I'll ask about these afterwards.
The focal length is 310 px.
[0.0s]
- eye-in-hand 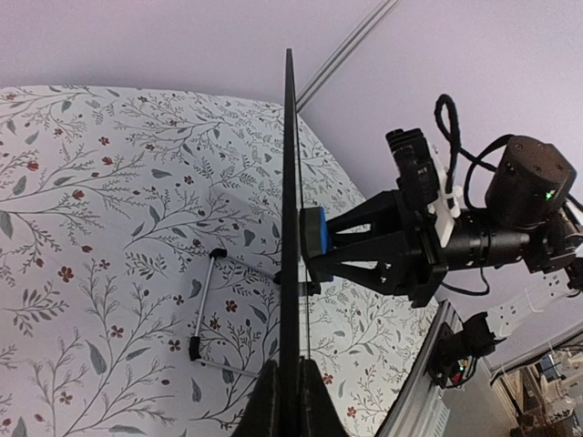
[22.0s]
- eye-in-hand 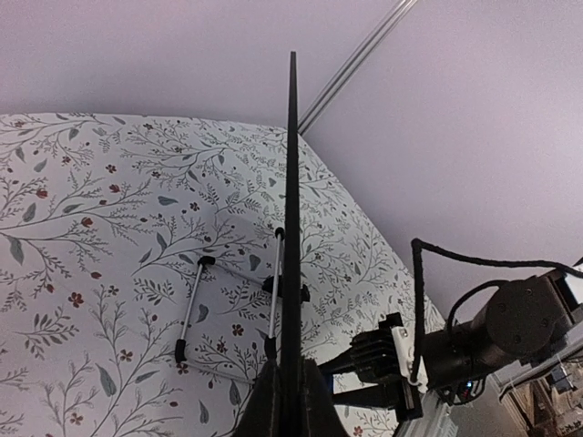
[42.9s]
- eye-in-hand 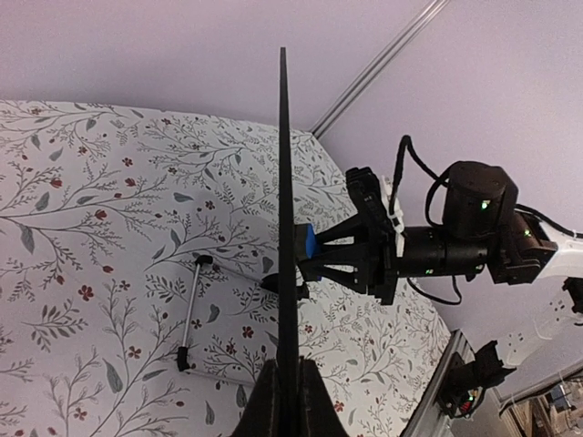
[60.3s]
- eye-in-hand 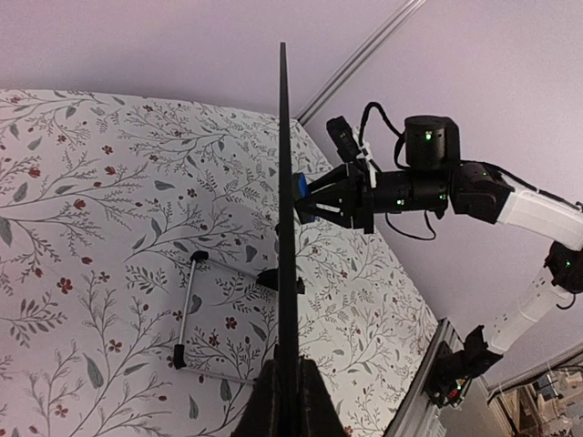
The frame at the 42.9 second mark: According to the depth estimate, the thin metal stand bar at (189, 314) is 0.33 m from the camera.
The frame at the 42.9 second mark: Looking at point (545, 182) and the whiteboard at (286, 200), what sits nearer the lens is the whiteboard at (286, 200).
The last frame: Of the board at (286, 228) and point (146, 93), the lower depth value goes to the board at (286, 228).
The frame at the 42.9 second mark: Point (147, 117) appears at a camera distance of 0.49 m.
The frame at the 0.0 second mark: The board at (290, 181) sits 0.14 m from the camera.
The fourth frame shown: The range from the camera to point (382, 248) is 0.75 m.
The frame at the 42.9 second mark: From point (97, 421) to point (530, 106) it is 0.97 m.
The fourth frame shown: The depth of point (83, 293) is 0.26 m.
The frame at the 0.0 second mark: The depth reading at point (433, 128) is 0.73 m.
